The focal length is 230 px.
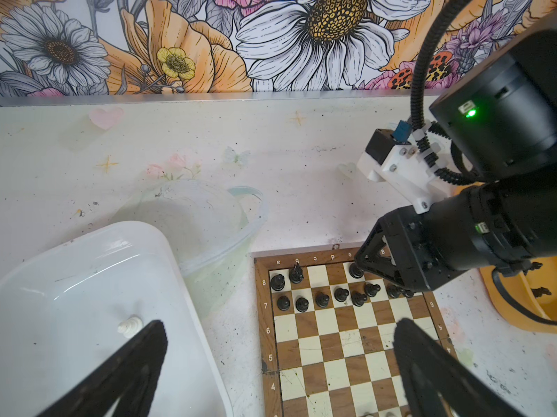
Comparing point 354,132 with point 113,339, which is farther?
point 354,132

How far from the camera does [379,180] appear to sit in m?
0.253

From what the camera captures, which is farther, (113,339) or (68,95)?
(68,95)

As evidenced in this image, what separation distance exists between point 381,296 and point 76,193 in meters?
0.443

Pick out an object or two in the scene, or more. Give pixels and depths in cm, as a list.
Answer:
- white chessman [130, 325]: 26.5 cm
- white plastic tray [46, 281]: 26.2 cm

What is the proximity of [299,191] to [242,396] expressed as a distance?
26.0 cm

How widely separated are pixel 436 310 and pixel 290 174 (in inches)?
10.82

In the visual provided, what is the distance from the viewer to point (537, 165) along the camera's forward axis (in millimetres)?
127

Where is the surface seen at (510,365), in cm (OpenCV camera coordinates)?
(30.5, 19.3, 31.0)

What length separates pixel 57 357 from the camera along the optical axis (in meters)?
0.254

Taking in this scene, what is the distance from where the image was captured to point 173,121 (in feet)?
1.355

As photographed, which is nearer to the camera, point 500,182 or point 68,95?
point 500,182

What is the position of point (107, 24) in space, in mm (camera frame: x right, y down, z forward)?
(-259, -262, 351)

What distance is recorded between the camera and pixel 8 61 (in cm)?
37.3

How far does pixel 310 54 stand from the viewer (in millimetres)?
445

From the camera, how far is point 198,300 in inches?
11.74

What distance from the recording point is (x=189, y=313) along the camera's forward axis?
0.232m

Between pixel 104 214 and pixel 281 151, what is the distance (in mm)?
279
